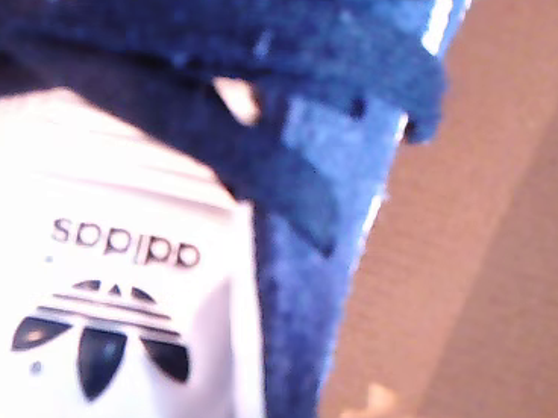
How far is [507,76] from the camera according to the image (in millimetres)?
152

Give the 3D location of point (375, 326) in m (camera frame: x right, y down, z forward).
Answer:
(0.023, 0.028, 0.163)

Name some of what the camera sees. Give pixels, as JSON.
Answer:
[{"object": "blue shoe", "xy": [87, 344]}]

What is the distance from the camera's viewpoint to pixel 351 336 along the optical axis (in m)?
0.164

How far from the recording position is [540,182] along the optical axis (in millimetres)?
156

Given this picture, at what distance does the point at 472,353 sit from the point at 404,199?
1.60 inches

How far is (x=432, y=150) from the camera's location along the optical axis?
0.155 metres

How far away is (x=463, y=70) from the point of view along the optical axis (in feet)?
0.499

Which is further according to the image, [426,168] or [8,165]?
[426,168]

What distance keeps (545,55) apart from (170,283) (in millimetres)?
107

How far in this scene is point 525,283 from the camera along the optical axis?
0.525ft

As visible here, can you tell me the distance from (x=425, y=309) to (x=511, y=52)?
5.9cm

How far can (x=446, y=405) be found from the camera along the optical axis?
166mm

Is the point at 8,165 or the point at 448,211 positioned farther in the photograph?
the point at 448,211

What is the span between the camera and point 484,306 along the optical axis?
161 millimetres

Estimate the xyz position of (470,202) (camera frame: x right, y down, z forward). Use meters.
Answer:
(0.042, -0.001, 0.157)
